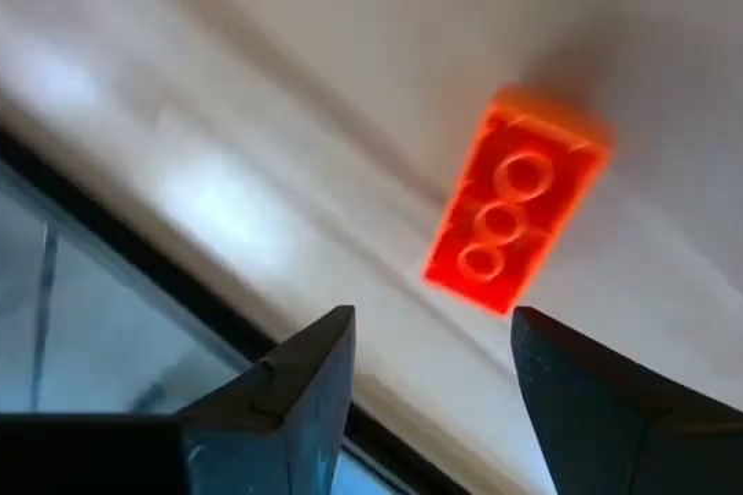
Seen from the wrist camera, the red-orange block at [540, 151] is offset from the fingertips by 0.9 in right.
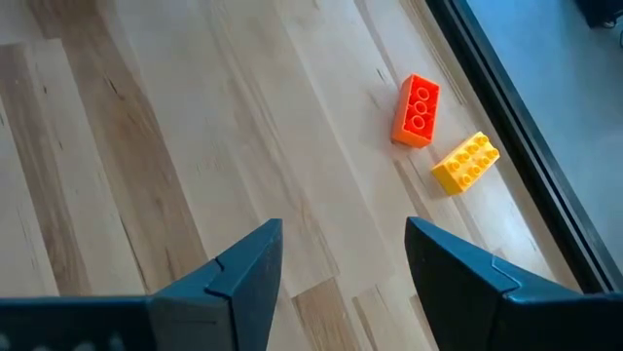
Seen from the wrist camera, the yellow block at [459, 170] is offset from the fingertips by 4.8 in right.
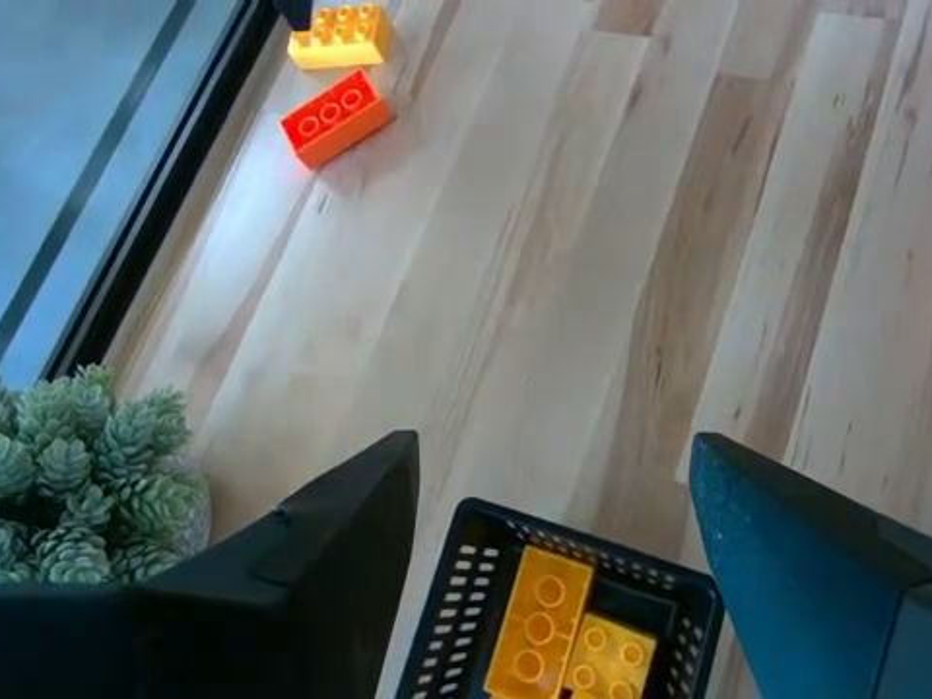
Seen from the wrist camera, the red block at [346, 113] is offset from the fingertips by 4.5 in left.
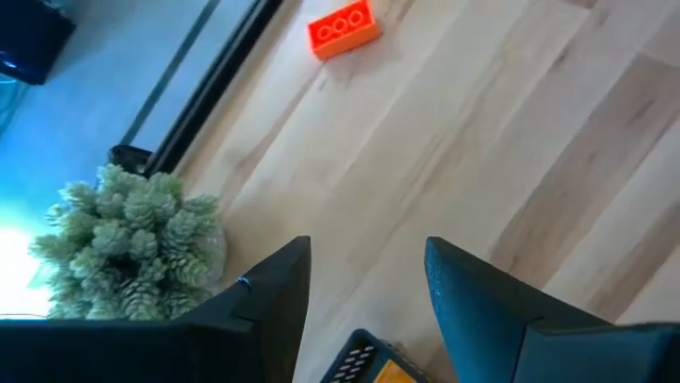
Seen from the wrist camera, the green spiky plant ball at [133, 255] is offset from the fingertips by 6.3 in left.
